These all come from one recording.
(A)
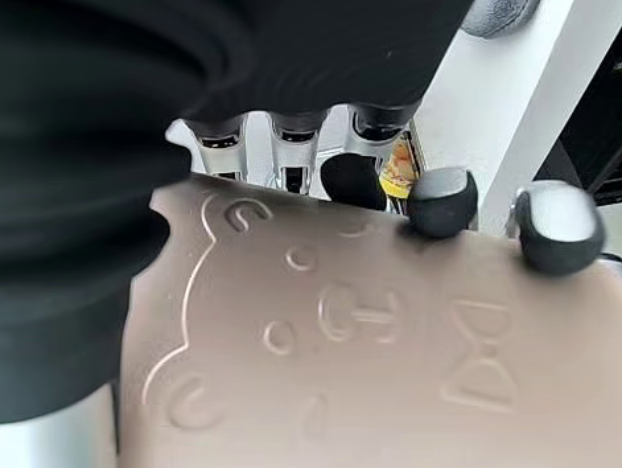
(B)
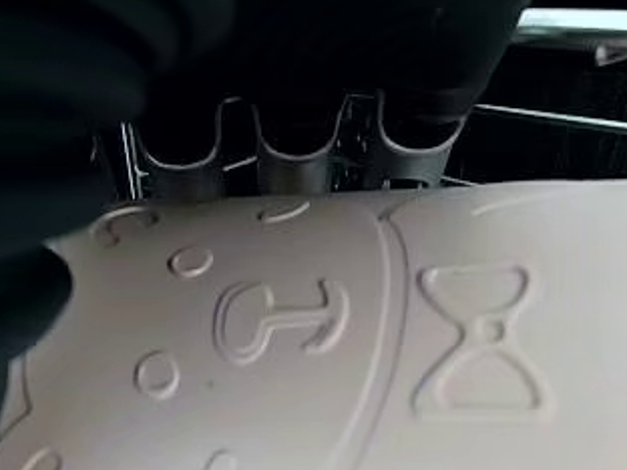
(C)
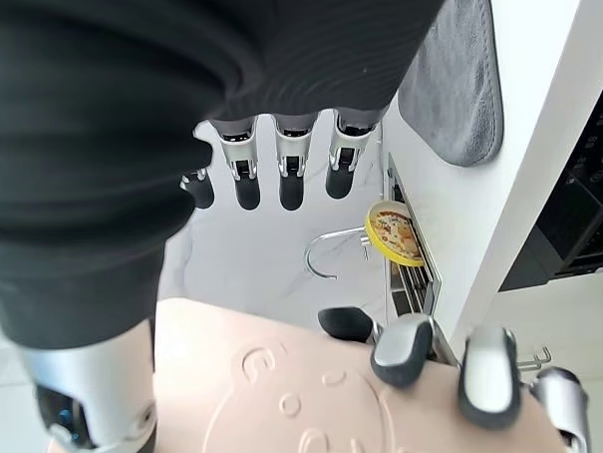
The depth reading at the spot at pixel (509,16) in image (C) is 0.282 meters.
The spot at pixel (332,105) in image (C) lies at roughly 0.098 meters from the camera.
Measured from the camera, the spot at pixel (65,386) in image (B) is 0.084 meters away.
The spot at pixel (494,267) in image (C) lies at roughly 0.412 meters from the camera.
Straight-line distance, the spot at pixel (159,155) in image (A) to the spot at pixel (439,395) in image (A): 0.078 meters.
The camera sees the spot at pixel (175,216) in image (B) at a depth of 0.103 meters.
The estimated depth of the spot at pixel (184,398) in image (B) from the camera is 0.081 meters.
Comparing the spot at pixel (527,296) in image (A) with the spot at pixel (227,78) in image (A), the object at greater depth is the spot at pixel (527,296) in image (A).
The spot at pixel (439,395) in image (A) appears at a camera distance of 0.094 meters.
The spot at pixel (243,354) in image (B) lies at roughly 0.083 meters from the camera.
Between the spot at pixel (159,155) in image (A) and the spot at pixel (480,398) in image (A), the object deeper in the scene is the spot at pixel (480,398) in image (A).
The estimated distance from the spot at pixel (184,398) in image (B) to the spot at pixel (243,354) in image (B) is 0.010 meters.
